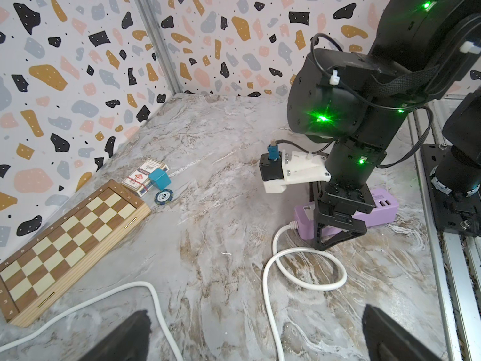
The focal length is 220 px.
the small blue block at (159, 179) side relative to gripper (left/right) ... left
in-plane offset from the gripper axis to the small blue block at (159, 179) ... left 20.6 centimetres, then down 8.5 centimetres
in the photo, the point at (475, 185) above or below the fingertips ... above
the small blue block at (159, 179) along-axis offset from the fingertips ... 36.1 centimetres
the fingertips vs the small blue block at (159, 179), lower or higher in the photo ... lower
